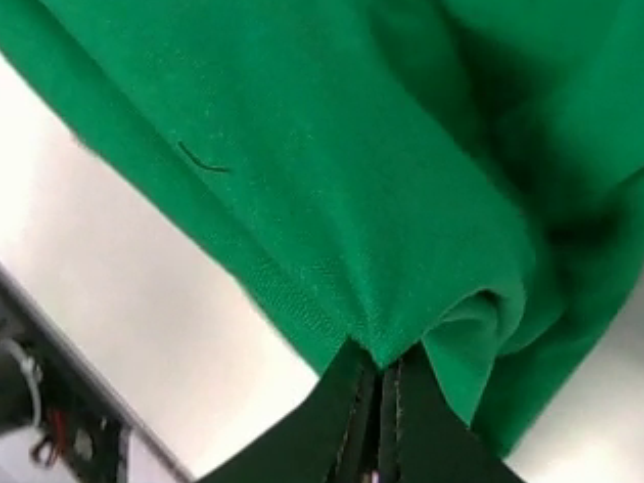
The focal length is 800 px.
How far into the scene is the spot at pixel (187, 260), counting from the camera?
(A) 0.43 m
(B) 0.76 m
=> A
What distance separates the spot at pixel (356, 402) from the camera?
(A) 0.05 m
(B) 0.03 m
(C) 0.01 m
(D) 0.11 m
=> D
How far from the camera would you say the spot at pixel (322, 279) is?
(A) 0.14 m
(B) 1.07 m
(C) 0.55 m
(D) 0.28 m
=> A
Depth of the spot at pixel (317, 256) from the viewer?
(A) 0.08 m
(B) 0.15 m
(C) 0.04 m
=> B
If you measured from the camera, would the spot at pixel (17, 3) or the spot at pixel (512, 156) be closer?
(A) the spot at pixel (512, 156)
(B) the spot at pixel (17, 3)
=> B
Work out how far the spot at pixel (39, 29) is from the camera's viewpoint.
(A) 0.35 m
(B) 0.20 m
=> B
